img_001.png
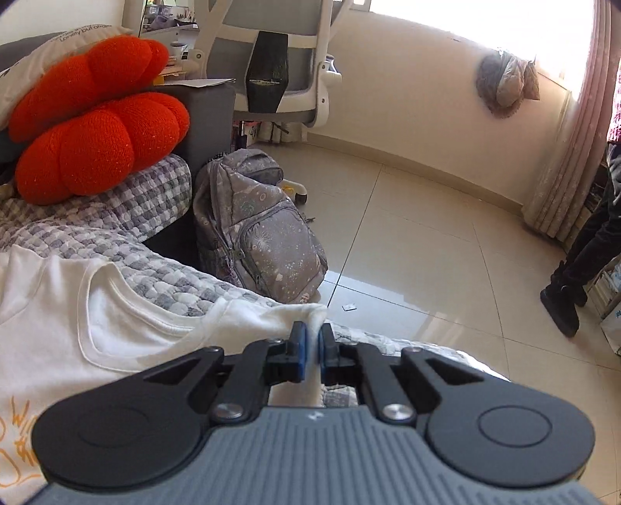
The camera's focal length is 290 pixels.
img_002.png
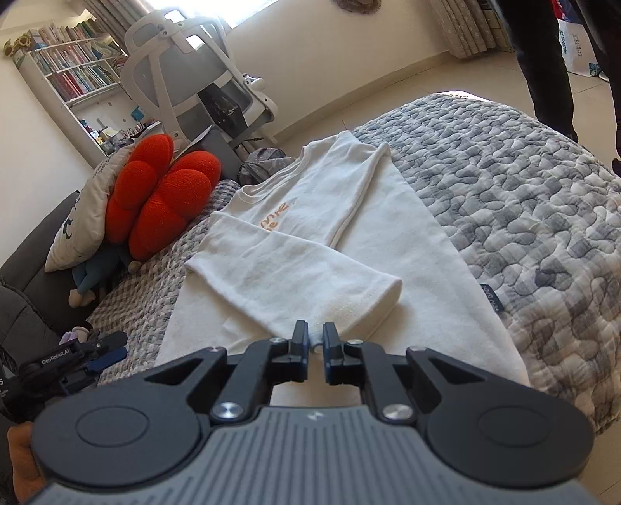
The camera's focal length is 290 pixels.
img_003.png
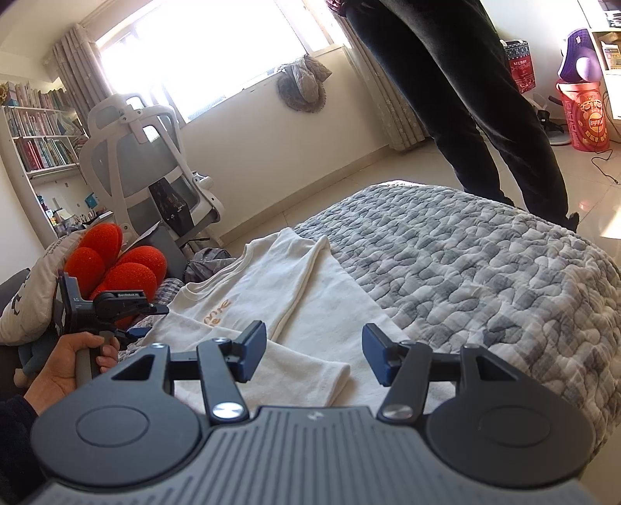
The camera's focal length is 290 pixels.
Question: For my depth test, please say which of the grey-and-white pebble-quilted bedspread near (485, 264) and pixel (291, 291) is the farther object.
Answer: pixel (291, 291)

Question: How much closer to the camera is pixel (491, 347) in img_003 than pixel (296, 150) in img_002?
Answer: 177.5 cm

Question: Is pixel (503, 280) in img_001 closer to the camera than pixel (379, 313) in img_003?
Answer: no

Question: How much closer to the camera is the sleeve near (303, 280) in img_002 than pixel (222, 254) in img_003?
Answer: 82.6 cm

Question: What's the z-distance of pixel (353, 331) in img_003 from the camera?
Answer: 21.7 cm

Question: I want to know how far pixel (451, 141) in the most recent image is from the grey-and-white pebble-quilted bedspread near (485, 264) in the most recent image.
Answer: 60.9 cm

